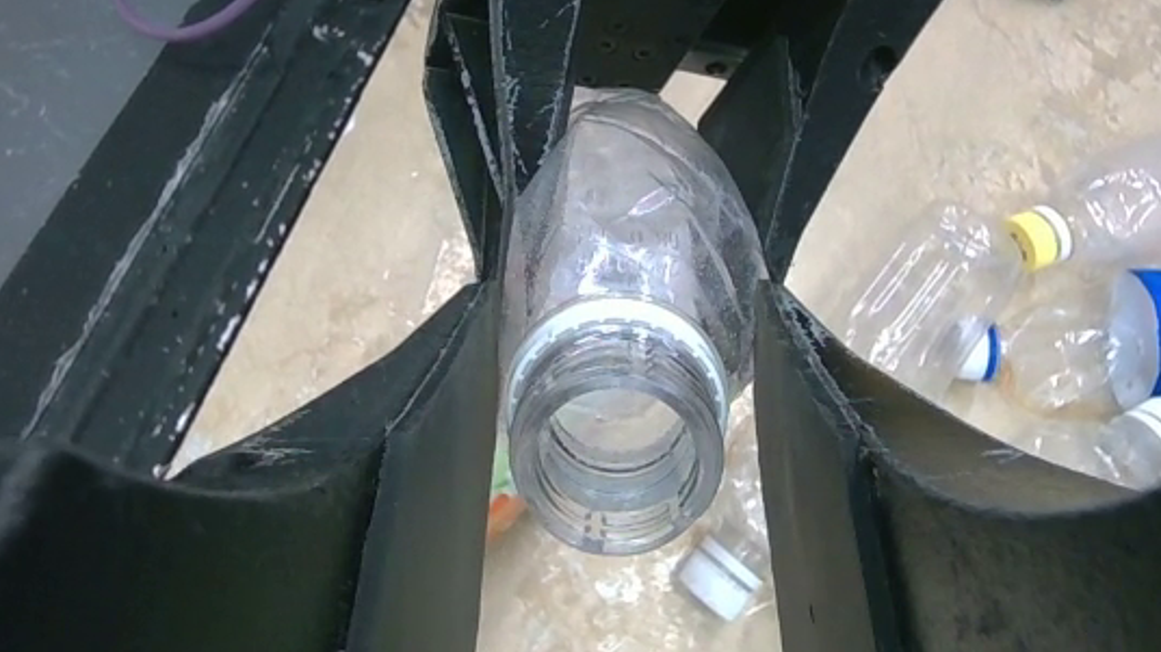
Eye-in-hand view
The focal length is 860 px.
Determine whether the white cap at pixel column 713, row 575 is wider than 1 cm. Yes.
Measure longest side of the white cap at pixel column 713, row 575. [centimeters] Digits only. 3.2
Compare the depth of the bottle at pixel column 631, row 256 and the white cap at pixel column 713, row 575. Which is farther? white cap
